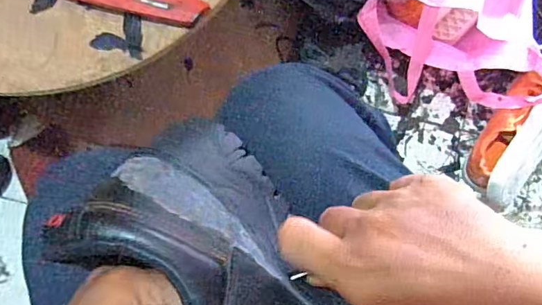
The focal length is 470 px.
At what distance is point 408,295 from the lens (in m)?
0.215

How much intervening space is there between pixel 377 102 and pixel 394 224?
64.8cm

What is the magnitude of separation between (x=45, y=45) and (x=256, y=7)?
37.0 cm

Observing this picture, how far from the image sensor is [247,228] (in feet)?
0.929

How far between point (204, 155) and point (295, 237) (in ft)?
0.261

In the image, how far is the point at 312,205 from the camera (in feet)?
1.025

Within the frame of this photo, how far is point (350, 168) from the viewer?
31.2cm

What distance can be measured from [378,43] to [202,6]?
324 millimetres

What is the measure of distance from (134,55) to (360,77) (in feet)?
1.422

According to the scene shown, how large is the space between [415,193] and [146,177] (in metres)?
0.147

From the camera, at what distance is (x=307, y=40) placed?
0.849 m

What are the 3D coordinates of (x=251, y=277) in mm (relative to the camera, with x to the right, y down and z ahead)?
(-9, 71, 271)

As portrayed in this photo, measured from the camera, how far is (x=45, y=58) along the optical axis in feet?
1.856

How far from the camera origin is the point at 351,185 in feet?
1.025

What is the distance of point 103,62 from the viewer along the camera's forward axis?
55.6cm

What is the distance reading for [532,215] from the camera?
779 millimetres

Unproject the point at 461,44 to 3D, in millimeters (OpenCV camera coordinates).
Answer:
(348, -197, 828)

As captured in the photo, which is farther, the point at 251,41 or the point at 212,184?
the point at 251,41

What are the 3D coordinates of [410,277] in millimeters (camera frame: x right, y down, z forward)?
(67, 60, 215)

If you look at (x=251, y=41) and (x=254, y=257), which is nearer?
(x=254, y=257)
